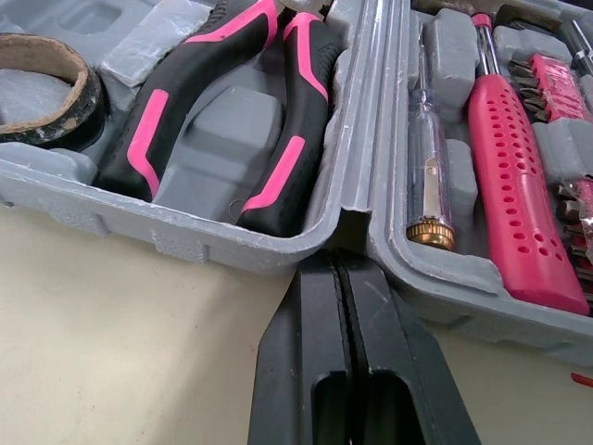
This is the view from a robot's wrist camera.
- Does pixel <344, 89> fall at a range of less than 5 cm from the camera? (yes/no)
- No
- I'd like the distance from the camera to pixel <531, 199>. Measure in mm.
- 102 mm
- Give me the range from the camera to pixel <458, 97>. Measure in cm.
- 13.4 cm
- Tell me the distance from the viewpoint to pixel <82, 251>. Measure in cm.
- 9.4 cm
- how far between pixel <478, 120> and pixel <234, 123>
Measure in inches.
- 3.3 in
